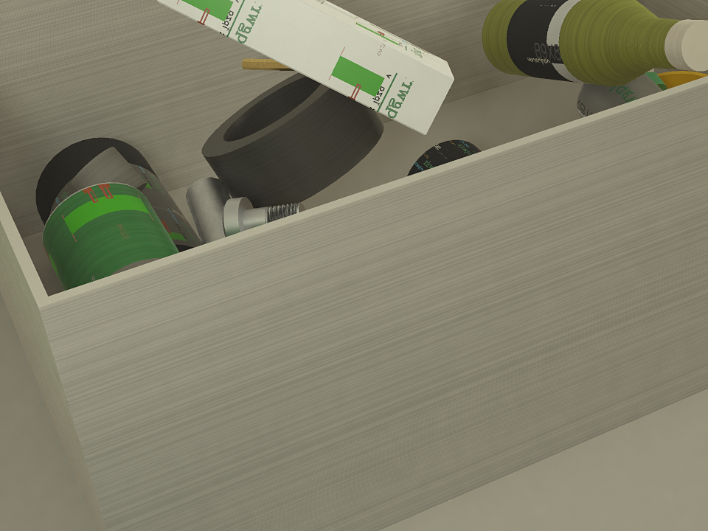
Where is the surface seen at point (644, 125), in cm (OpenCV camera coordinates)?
(14.5, -6.9, 59.9)

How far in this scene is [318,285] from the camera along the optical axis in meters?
0.559

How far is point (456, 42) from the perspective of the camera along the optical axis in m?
1.015

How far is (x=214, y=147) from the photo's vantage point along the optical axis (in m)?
0.769

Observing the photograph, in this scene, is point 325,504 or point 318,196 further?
point 318,196

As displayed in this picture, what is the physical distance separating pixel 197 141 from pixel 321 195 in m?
0.108

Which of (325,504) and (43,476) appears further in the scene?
(43,476)

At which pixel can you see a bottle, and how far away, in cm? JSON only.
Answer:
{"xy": [590, 40], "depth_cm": 78.2}

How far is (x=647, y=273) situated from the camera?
659mm

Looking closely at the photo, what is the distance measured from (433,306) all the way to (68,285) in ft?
0.674

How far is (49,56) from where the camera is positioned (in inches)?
34.02

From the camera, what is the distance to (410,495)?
0.669 metres

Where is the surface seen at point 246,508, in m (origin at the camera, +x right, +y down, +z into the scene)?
(-0.055, 0.124, 0.617)

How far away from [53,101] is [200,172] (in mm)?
139

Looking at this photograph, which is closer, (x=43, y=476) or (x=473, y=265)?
(x=473, y=265)

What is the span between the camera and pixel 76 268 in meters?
0.653

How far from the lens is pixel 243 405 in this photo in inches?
22.76

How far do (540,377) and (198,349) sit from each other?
0.210 meters
